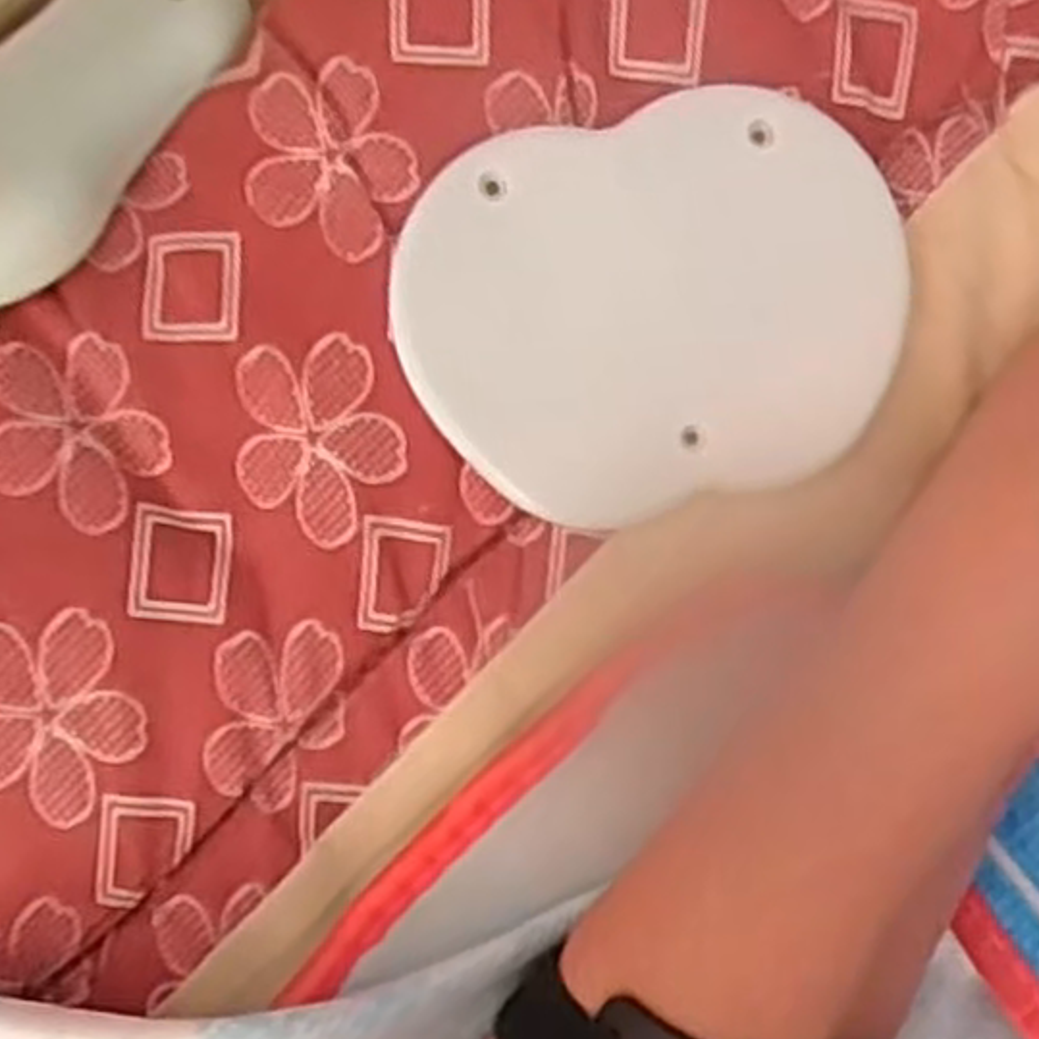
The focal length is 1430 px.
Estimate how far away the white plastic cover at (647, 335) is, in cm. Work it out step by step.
Edge pixels: (388, 308), (910, 308)
True size ≈ 10.9 cm
Size in the image = 910 - 388 = 522 px
Depth = focal length × true size / size in the image = 1430 × 10.9 / 522 = 29.9 cm
